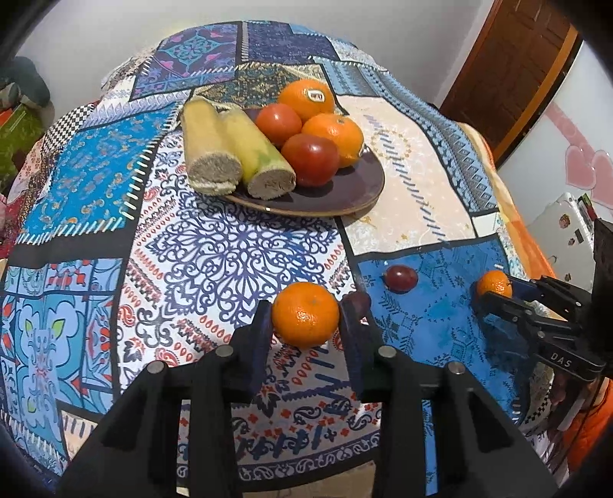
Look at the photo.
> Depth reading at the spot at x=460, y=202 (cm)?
23.6
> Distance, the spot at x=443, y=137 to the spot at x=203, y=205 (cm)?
31.8
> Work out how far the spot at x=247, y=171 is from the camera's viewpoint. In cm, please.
15.2
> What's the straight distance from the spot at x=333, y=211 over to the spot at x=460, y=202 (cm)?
18.1
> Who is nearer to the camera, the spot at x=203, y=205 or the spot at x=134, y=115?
spot at x=203, y=205
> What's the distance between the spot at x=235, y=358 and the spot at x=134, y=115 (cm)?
40.7
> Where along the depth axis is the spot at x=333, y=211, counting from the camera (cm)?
16.7
